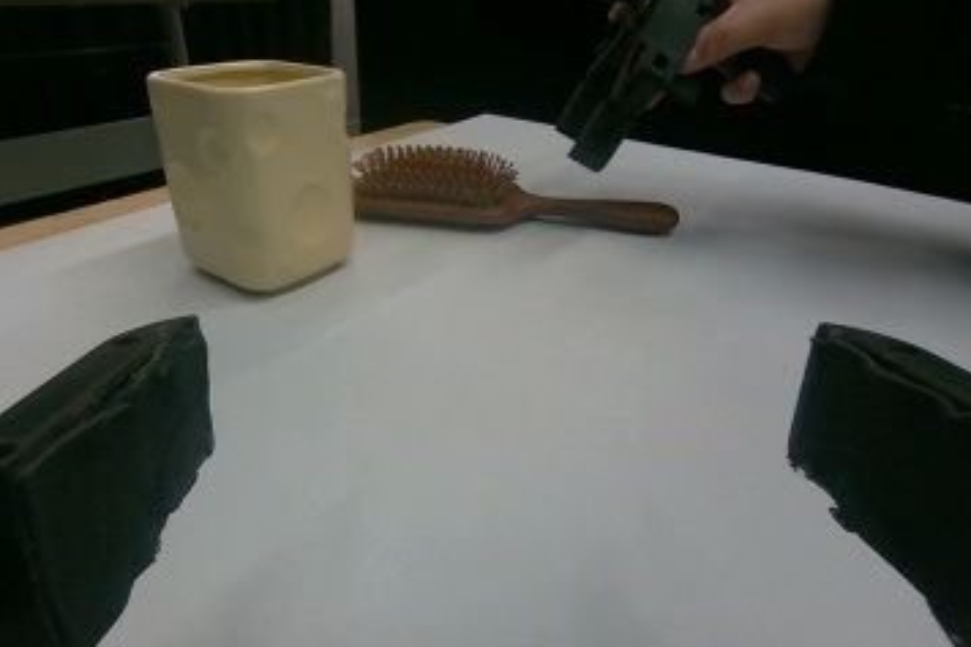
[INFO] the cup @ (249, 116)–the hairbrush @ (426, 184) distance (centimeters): 14.9
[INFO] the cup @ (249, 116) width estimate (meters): 0.098
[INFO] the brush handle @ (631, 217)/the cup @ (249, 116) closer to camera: cup
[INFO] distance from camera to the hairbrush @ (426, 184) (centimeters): 40.1
